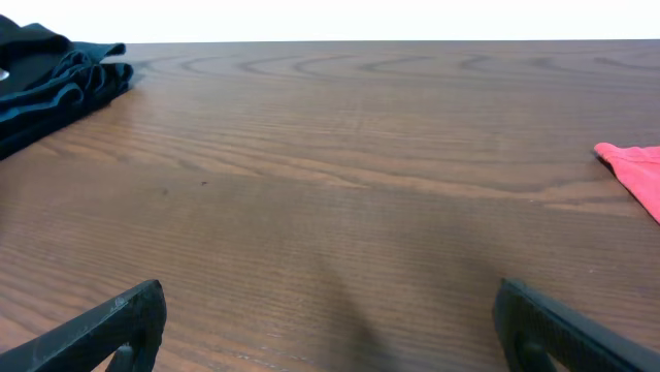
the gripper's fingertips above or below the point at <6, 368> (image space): above
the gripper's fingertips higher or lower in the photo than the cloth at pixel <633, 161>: lower
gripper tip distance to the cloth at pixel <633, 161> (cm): 32.8
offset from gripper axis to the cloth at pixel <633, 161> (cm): 26.1 right / 2.9 down
